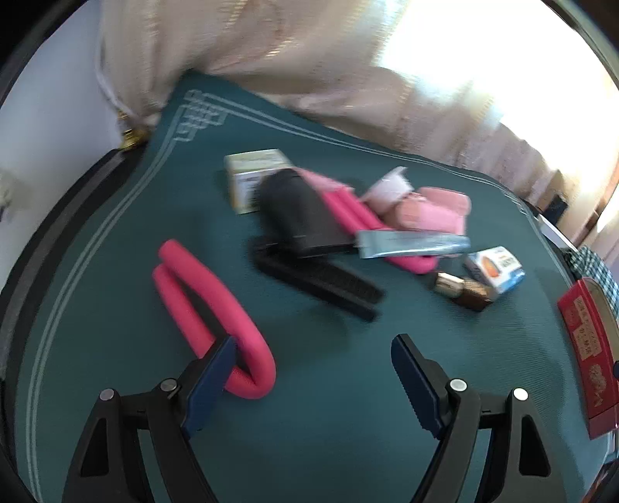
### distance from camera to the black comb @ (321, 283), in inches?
Roughly 6.2 inches.

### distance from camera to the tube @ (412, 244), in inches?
Roughly 7.2 inches.

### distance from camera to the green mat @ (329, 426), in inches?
Roughly 4.5 inches.

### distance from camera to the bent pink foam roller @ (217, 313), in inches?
Roughly 4.6 inches.

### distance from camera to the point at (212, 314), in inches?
Roughly 5.8 inches.

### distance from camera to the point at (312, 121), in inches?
Roughly 14.2 inches.

